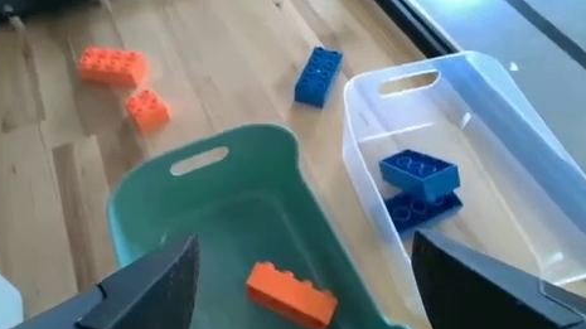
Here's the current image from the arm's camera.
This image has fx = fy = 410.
In normalised coordinates running from -1 at the left edge to +1 at the right edge, is the blue brick @ 416,213's horizontal coordinate negative or positive?
Answer:
positive
From which side of the photo should a sideways-moving cover start so that the blue brick @ 416,213 stays visible longer than the orange studded block @ 290,295, left or right?
Answer:
left
Suppose the photo is turned upside down. Does the blue brick @ 416,213 end up nearer the top than the blue block @ 320,69?
Answer:
yes
